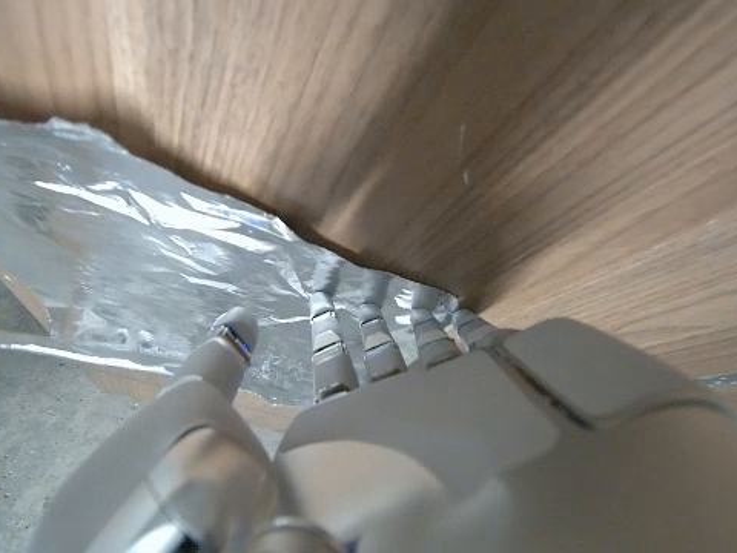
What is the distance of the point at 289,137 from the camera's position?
12.7 cm

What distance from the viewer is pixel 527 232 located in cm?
14.3

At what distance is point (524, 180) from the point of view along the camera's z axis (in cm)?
12.6

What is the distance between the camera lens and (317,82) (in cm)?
11.1

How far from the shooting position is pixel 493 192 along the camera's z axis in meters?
0.132
